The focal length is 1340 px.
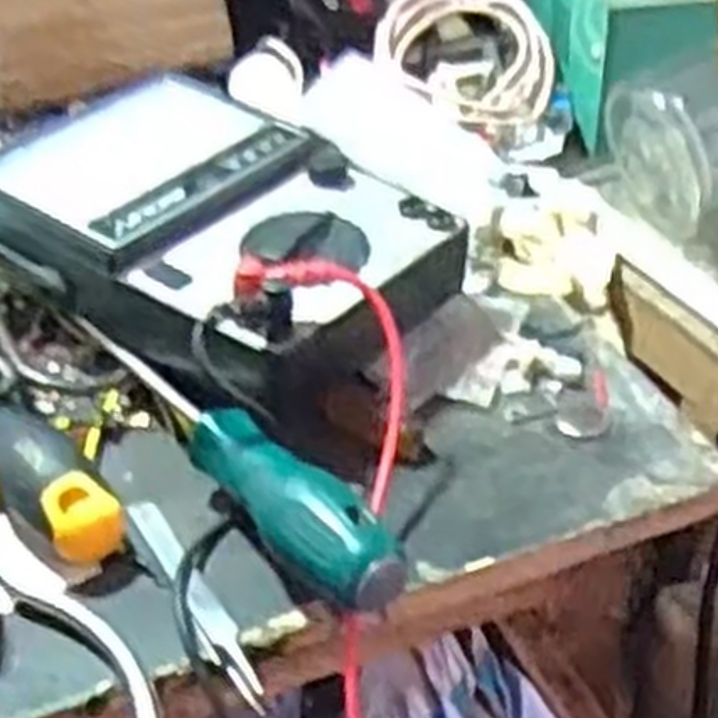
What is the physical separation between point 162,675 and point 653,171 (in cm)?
29.8

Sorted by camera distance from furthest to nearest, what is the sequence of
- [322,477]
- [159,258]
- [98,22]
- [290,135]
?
[98,22], [290,135], [159,258], [322,477]

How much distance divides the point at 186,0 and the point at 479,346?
10.27 inches

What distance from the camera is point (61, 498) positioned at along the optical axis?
41.1 centimetres

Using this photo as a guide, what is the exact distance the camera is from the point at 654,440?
1.519 ft

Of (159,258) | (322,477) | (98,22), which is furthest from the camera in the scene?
(98,22)

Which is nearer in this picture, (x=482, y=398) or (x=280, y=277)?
(x=280, y=277)

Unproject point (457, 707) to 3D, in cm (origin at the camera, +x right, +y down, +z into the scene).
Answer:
(3.7, 13.0, 49.7)

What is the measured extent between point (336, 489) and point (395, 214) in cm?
13.1

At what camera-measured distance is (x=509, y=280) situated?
1.844 ft

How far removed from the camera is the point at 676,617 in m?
0.537

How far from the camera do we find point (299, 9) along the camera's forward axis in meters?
0.645

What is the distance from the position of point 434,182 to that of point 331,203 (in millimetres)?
97

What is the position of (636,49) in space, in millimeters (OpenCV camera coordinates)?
(120, -133, 571)

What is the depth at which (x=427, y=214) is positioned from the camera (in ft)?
1.621

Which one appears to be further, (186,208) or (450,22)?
(450,22)

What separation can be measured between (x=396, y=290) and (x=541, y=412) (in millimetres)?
69

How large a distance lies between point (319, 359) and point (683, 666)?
0.212 meters

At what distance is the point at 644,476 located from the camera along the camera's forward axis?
1.472 ft

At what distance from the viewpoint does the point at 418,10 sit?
0.632 metres

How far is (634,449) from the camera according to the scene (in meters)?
0.461

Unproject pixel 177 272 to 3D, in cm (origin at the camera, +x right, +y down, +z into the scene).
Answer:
(-6.2, -3.0, 46.6)

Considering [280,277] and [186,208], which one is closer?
[280,277]
